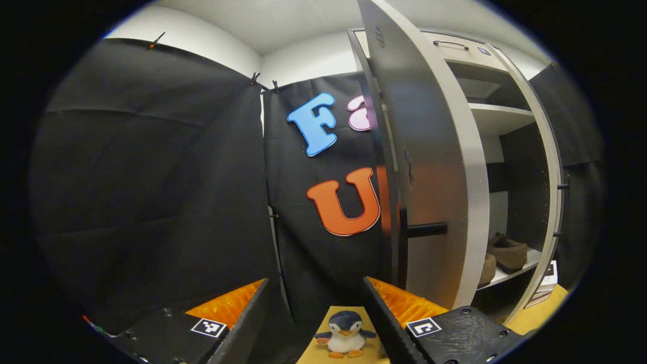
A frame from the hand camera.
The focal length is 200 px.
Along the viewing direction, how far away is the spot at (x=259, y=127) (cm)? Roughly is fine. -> 95
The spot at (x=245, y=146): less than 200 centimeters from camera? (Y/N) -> Y
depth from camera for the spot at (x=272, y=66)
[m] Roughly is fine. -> 1.45
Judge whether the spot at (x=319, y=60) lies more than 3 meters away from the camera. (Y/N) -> N
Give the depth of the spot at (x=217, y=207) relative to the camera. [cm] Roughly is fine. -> 64
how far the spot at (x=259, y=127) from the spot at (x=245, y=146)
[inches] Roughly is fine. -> 7
